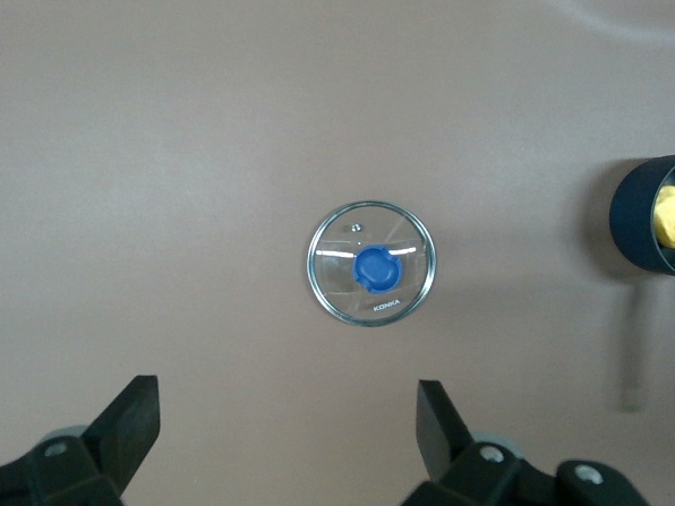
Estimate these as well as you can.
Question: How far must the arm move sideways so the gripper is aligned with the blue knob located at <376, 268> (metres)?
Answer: Best guess: 0.08 metres right.

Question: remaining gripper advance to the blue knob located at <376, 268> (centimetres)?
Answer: That'd be 38 centimetres.

